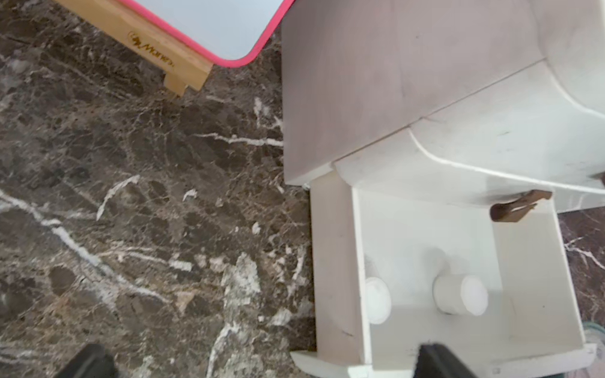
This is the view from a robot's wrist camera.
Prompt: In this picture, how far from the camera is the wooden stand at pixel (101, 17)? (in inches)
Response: 10.0 in

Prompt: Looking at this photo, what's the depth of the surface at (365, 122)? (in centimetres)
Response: 26.7 cm

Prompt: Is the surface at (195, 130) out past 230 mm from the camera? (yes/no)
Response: yes

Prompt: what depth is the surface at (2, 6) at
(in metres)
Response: 0.269 m

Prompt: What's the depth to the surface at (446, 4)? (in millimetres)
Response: 211 mm

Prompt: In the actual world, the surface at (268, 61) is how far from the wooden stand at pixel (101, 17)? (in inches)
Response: 6.4 in

